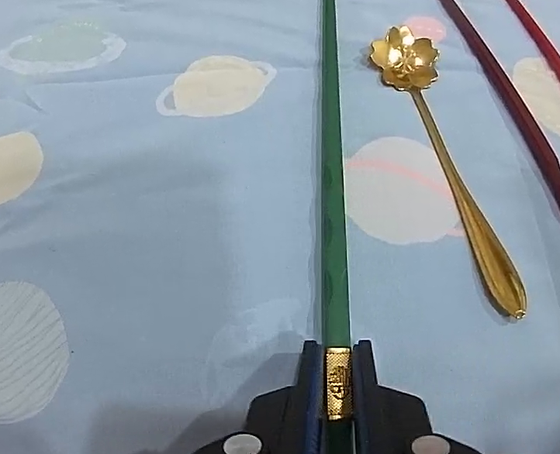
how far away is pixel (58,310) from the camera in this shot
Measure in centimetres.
13.6
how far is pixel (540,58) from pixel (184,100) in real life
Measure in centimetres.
15.6
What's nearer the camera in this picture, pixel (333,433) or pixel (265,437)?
pixel (265,437)
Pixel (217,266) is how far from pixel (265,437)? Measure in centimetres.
6.5
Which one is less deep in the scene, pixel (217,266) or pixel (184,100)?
pixel (217,266)
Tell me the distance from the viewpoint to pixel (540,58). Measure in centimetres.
18.3
